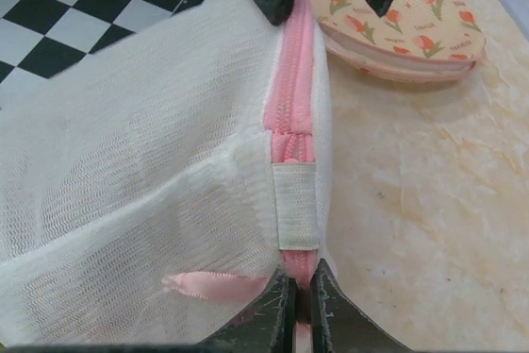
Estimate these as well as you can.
Which lateral direction increases the gripper's distance from the bag at (145,177)?
right

To get the pink zipper at (288,111) over to the bag at (145,177), would it have to go right or left in the image?
left

Should the bag at (145,177) go down or up in the frame in order to reach the pink zipper at (288,111)?
up

Does a forward translation of 0.7cm leave the gripper's fingertips short of the point level with the bag at (145,177)? Return a boolean.
true

